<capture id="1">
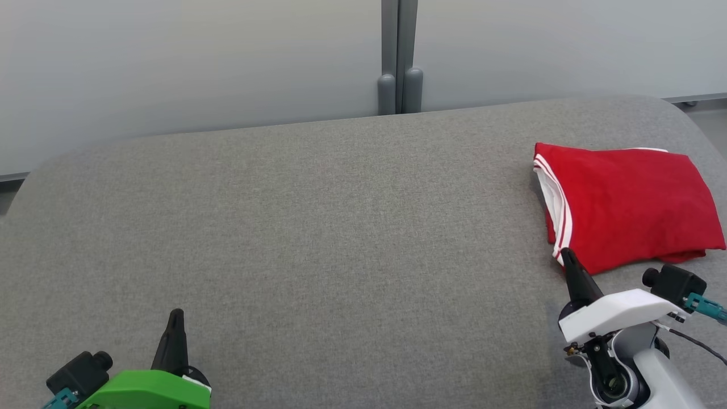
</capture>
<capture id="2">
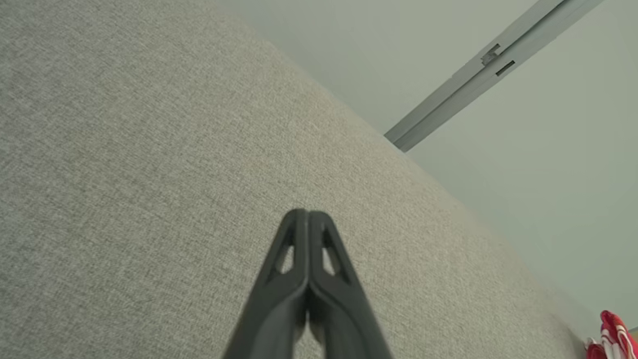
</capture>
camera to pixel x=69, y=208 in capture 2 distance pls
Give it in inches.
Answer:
6.0 inches.
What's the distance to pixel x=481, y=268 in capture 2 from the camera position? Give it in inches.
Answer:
15.2 inches.
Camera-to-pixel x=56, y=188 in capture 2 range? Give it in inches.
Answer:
6.1 inches.
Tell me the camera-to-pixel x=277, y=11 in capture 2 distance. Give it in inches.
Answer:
24.6 inches.
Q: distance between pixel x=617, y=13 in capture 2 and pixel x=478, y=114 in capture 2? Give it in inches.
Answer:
9.6 inches.
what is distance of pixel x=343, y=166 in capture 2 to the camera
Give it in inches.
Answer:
12.6 inches.
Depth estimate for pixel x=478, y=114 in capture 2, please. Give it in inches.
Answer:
29.7 inches.
